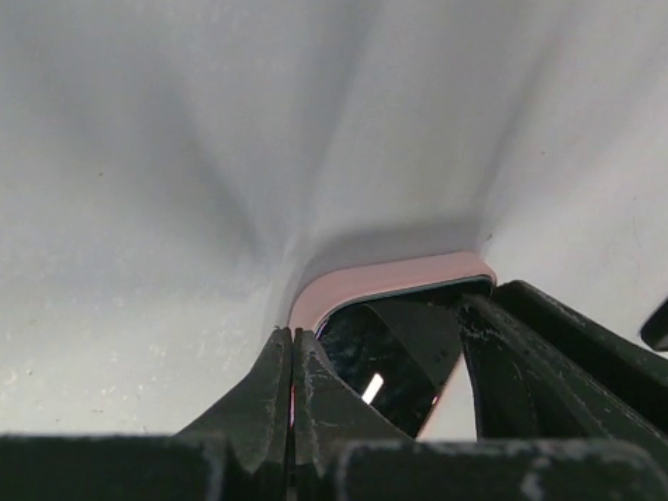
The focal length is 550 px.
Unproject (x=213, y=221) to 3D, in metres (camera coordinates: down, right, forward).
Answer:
(-0.007, -0.030, 0.131)

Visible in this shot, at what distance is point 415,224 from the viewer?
0.552ft

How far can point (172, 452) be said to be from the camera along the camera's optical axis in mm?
31

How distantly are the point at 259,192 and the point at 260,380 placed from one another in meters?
0.05

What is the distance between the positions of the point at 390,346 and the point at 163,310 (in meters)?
0.08

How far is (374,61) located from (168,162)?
52mm

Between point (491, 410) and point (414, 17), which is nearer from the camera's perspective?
point (414, 17)

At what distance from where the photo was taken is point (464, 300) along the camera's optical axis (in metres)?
0.18

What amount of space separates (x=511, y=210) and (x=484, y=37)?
6.8 centimetres

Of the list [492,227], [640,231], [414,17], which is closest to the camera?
[414,17]

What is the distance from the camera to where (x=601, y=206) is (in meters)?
0.22

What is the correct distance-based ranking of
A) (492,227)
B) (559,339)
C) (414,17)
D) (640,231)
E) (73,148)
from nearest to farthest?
(73,148), (414,17), (559,339), (492,227), (640,231)

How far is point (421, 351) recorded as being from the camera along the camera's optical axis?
19.2 cm

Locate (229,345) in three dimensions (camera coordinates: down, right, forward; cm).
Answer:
(2.8, -3.2, 16.2)

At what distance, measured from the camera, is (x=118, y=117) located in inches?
4.13

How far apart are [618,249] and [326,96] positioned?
0.18 metres

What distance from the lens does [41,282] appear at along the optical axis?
0.12 meters

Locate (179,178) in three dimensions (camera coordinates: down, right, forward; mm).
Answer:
(-16, -35, 120)

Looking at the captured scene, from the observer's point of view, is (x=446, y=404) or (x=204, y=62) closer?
(x=204, y=62)

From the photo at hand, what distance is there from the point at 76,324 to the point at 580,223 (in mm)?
184

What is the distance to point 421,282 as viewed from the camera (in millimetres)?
171

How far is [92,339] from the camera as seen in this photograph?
13.5cm

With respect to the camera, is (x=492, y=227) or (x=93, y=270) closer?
(x=93, y=270)
